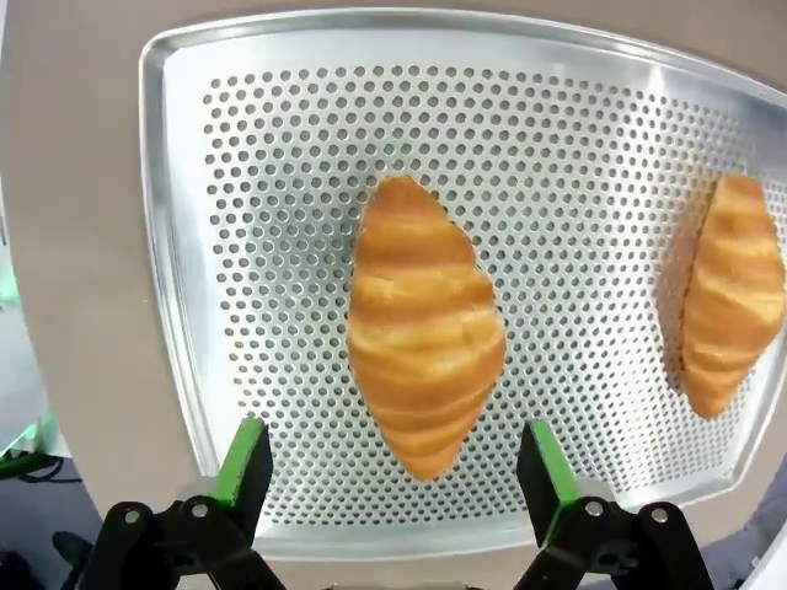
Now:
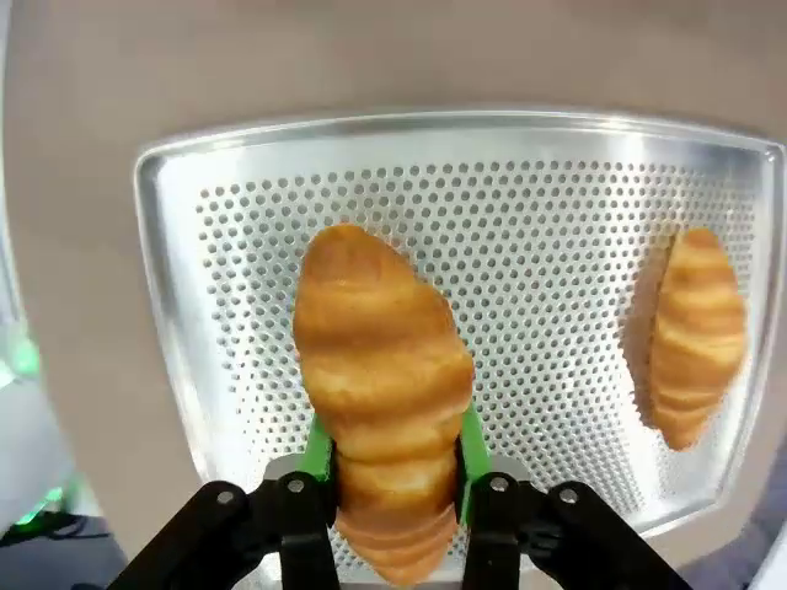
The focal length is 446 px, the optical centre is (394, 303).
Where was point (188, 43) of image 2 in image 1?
out of view
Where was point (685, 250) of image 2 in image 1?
[728, 195]
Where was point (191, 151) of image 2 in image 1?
[203, 35]
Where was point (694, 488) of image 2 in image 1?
[710, 464]
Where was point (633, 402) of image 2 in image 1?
[663, 359]
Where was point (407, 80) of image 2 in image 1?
out of view
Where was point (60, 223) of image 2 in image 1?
[53, 116]
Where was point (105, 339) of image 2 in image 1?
[87, 246]
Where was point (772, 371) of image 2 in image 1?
out of view
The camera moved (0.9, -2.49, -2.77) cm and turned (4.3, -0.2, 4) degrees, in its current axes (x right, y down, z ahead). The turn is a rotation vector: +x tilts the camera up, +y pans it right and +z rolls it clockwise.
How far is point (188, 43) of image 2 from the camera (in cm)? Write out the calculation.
Match in image 1: out of view, so can't triangulate
Depth ≈ 18.1 cm
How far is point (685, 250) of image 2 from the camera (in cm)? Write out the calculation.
Match in image 1: (728, 195)
Lens distortion: too large to triangulate
Depth ≈ 21.0 cm
